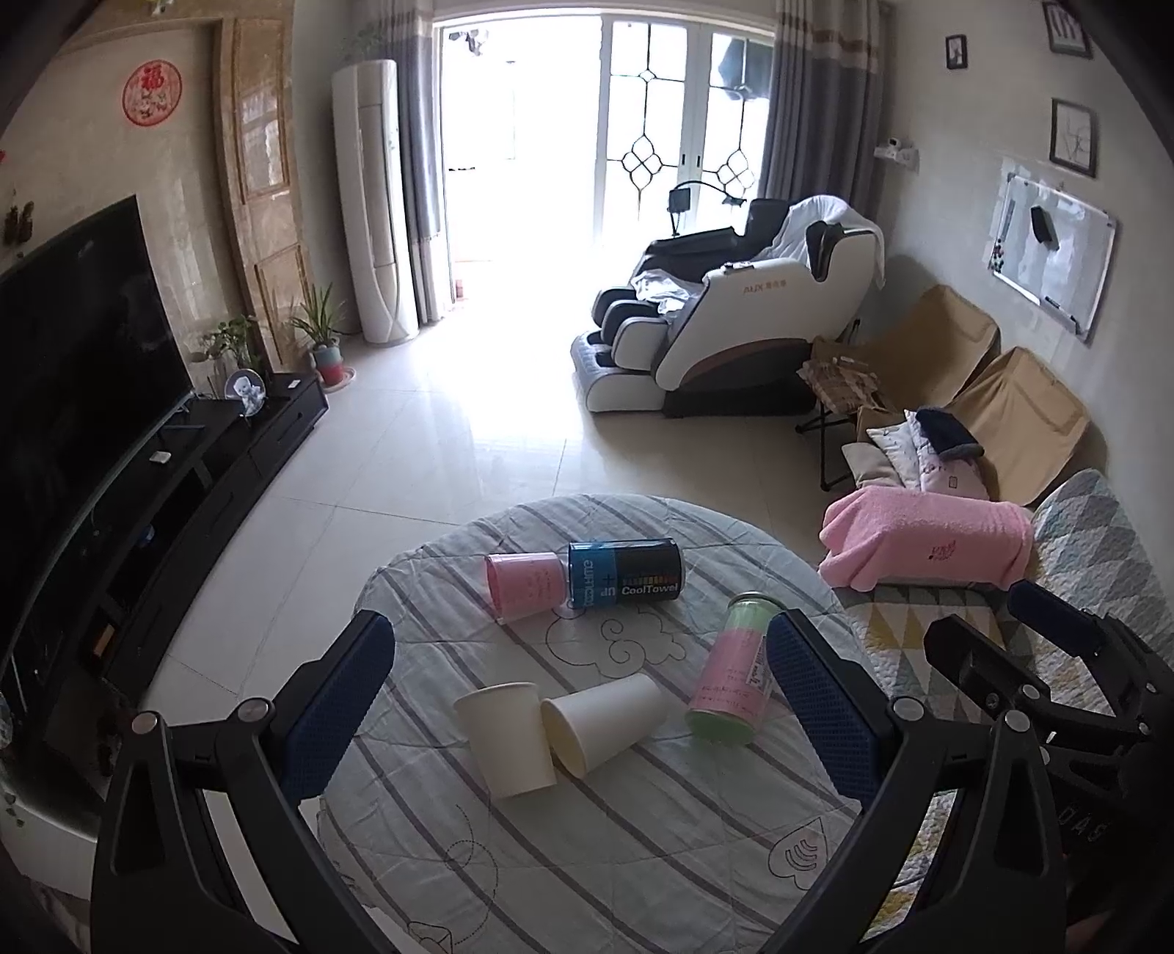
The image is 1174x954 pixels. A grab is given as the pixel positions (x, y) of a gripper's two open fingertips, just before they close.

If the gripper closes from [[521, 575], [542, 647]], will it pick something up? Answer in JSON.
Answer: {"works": false, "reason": "finger_hits_object"}

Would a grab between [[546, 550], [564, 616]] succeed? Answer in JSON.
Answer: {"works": true}

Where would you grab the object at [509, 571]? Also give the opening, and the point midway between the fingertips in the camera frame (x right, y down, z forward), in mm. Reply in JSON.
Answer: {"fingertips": [[564, 551], [588, 613]], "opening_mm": 78, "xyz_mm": [-1, 97, 441]}

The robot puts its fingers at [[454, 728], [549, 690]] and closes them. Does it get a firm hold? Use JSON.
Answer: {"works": true}

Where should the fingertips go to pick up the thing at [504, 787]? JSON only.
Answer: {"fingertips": [[561, 688], [597, 784]]}

